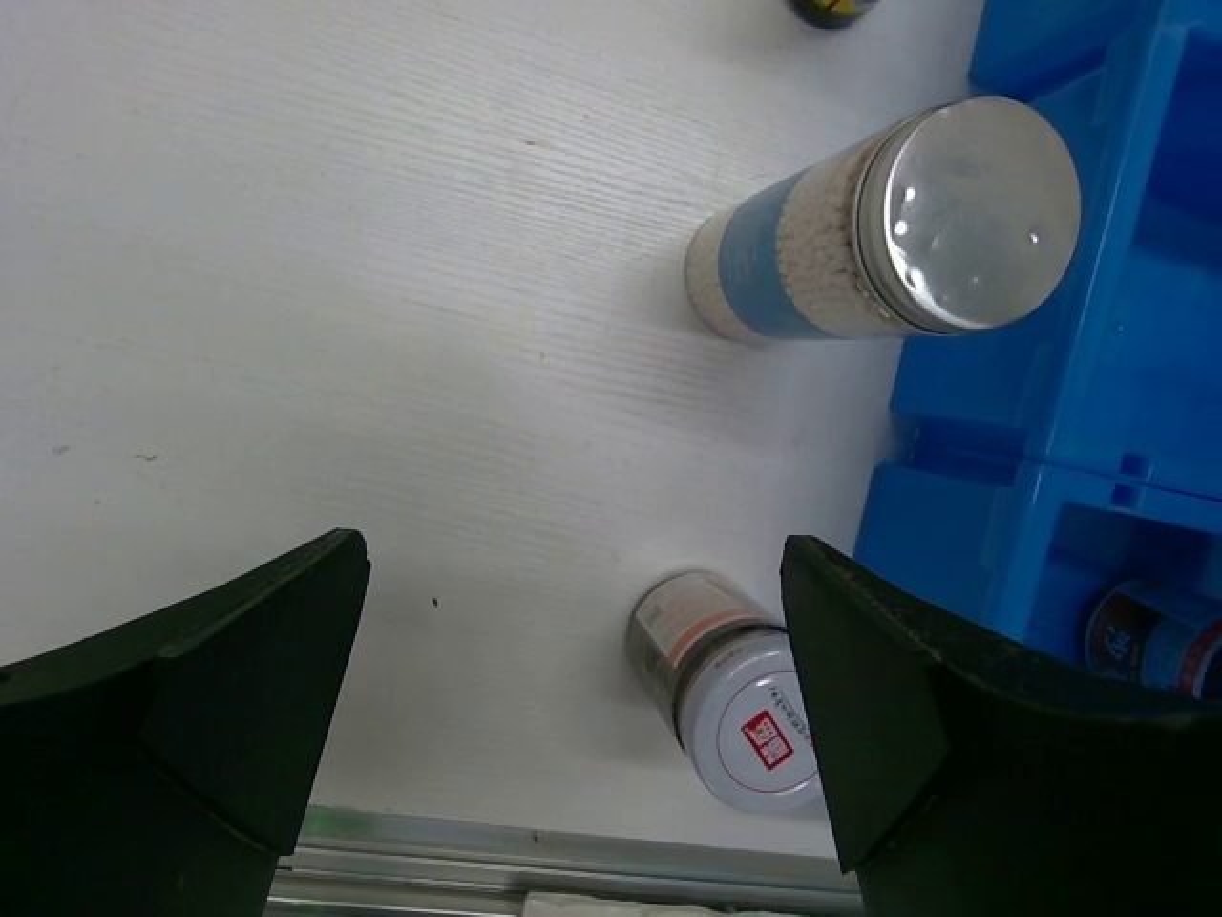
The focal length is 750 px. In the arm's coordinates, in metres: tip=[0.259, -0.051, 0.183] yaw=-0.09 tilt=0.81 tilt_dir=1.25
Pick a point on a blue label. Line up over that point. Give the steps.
Blue label: at (1156, 640)
Spot straight below the gripper: (489, 464)
Offset right in the picture ≈ 0.301 m
Offset up in the picture ≈ -0.083 m
Picture right, in the arm's axes = (cos(yaw), sin(yaw)) = (cos(-0.09), sin(-0.09)) = (0.996, -0.090)
Picture up, in the arm's axes = (-sin(yaw), cos(yaw)) = (0.090, 0.996)
Move = offset right × picture right + offset up × picture up = 0.301 × (0.996, -0.090) + (-0.083) × (0.090, 0.996) = (0.292, -0.110) m
New position = tip + move = (0.259, -0.051) + (0.292, -0.110) = (0.551, -0.161) m
Distance to move = √(0.292² + (-0.110)²) = 0.312 m
Lined up already (within 0.02 m)? 0.312 ≥ 0.02, so no
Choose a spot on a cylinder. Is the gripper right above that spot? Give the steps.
Cylinder: at (898, 230)
Spot straight below the gripper: (489, 464)
Offset right in the picture ≈ 0.085 m
Offset up in the picture ≈ 0.070 m
Picture right, in the arm's axes = (cos(yaw), sin(yaw)) = (cos(-0.09), sin(-0.09)) = (0.996, -0.090)
Picture up, in the arm's axes = (-sin(yaw), cos(yaw)) = (0.090, 0.996)
Move = offset right × picture right + offset up × picture up = 0.085 × (0.996, -0.090) + 0.070 × (0.090, 0.996) = (0.091, 0.062) m
New position = tip + move = (0.259, -0.051) + (0.091, 0.062) = (0.350, 0.011) m
Distance to move = √(0.091² + 0.062²) = 0.110 m
Lined up (within 0.02 m)? 0.110 ≥ 0.02, so no
